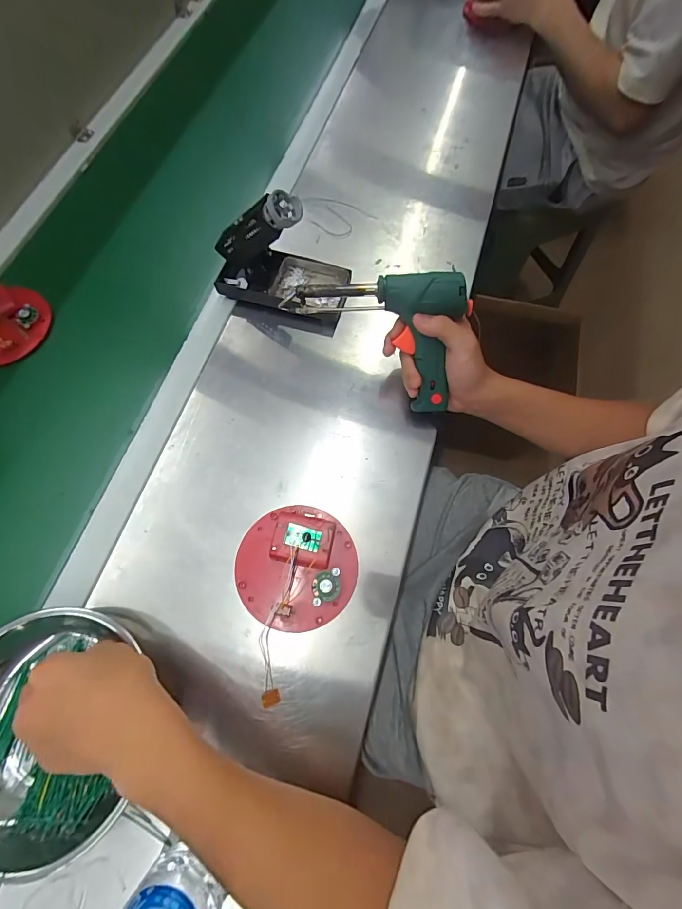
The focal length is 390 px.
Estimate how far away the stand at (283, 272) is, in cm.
47.1
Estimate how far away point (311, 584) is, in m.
0.380
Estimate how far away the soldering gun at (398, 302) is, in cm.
41.5
